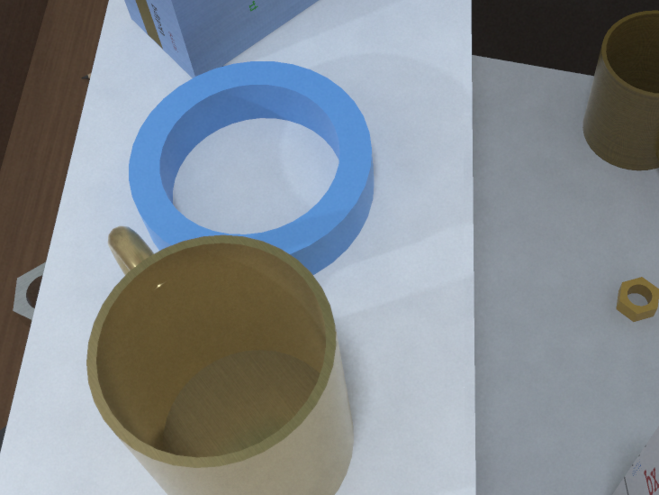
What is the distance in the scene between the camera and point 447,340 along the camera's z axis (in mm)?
371

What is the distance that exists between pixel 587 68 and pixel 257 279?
975 mm

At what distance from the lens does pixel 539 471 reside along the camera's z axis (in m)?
0.614

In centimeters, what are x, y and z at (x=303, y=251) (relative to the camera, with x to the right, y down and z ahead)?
(-1.0, 0.1, 37.1)

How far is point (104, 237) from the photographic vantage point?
1.337 feet

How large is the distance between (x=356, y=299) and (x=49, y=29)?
1.040 ft

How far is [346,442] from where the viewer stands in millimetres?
329

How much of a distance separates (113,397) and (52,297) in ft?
0.380

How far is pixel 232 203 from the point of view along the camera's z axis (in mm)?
411

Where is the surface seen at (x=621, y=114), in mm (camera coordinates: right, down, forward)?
(209, -95, 676)

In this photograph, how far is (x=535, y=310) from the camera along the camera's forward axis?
2.199 ft

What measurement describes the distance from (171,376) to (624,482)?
0.296 meters

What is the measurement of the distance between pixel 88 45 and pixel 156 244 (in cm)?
22.8

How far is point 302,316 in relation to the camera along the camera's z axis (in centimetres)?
32.3

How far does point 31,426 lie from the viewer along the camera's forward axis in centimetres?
36.7

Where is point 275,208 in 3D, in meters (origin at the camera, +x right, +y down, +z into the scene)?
(-0.024, -0.017, 0.408)

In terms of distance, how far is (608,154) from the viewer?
28.32 inches

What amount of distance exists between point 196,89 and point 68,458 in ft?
0.540
